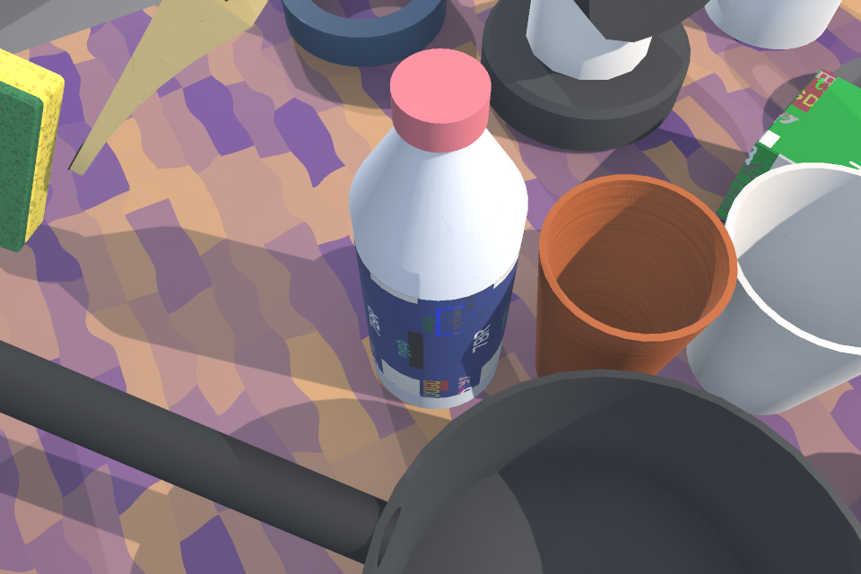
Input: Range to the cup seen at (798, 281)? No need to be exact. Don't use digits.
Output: thirty-seven centimetres
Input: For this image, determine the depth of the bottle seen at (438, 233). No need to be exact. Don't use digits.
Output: twenty-five centimetres
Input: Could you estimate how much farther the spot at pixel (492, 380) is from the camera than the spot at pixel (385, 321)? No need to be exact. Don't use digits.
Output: seven centimetres
